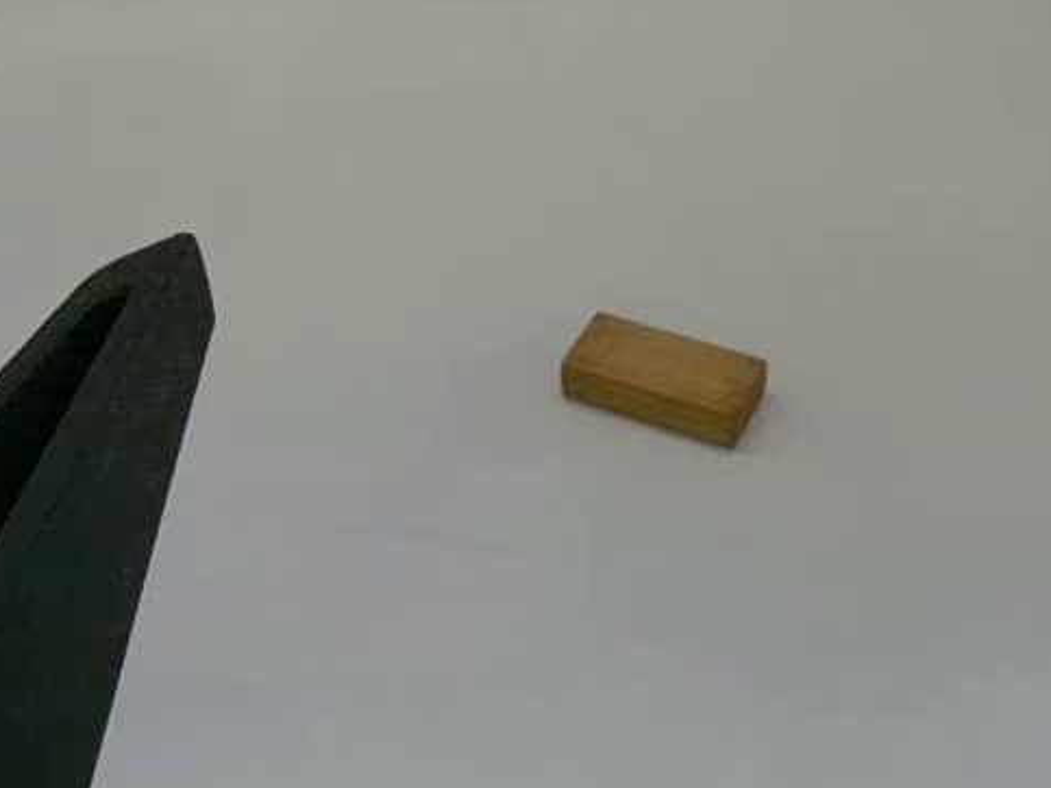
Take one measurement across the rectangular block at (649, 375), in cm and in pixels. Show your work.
Real size ~ 6.4 cm
Edge pixels: (565, 350), (759, 409)
Size in pixels = sqrt((759 - 565)**2 + (409 - 350)**2) = 203 px
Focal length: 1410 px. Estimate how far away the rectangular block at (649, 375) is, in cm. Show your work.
Depth = focal length * real size / size in pixels = 1410 * 6.4 / 203 = 44.5 cm
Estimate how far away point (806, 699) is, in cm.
36.1
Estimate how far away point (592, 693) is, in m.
0.36
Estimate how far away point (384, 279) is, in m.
0.50
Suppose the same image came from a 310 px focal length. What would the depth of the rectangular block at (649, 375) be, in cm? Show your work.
Depth = focal length * real size / size in pixels = 310 * 6.4 / 203 = 9.8 cm
